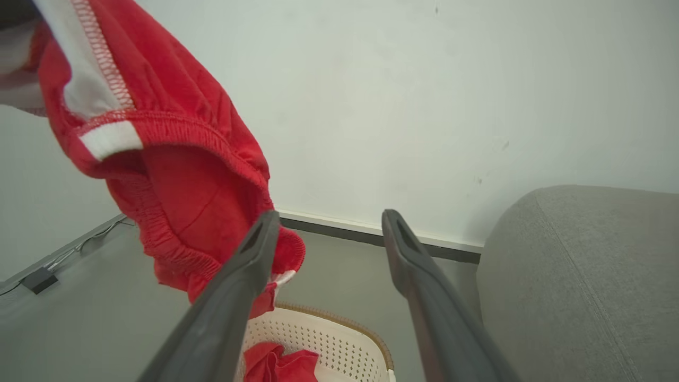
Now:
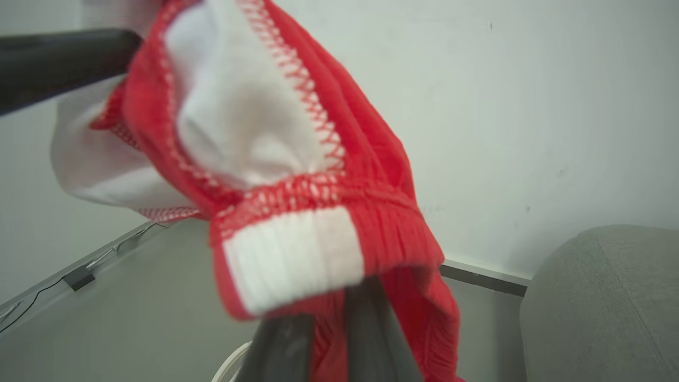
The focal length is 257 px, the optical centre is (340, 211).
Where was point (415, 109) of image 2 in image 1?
[372, 91]
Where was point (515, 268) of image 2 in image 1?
[473, 237]
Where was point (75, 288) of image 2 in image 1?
[36, 292]
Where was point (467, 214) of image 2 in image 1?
[426, 190]
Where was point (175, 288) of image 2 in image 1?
[143, 284]
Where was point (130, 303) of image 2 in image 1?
[97, 302]
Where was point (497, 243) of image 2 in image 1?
[455, 216]
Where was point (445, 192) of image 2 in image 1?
[405, 170]
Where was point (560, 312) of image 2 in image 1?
[506, 265]
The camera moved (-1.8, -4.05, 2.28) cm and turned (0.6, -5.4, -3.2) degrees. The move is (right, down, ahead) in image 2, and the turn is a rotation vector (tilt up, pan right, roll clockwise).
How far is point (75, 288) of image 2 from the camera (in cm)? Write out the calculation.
Match in image 1: (36, 292)
Lens distortion: too large to triangulate
Depth ≈ 69.5 cm
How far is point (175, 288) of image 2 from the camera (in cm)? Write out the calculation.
Match in image 1: (143, 284)
Lens distortion: small
Without the rotation = (143, 284) rotated by (-0.6, 5.4, 3.2) degrees = (175, 272)
Shift in y = 272 − 288 = -16 px
Pixels from centre = 272 − 211 = 61 px
Depth = (focal length × move down − pixels from centre × move ahead) ÷ shift = (257 × (-4.05) − 61 × 2.28) ÷ (-16) = (-1040.85 − 139.08) ÷ (-16) = -1179.93 ÷ (-16) = 73.7 cm
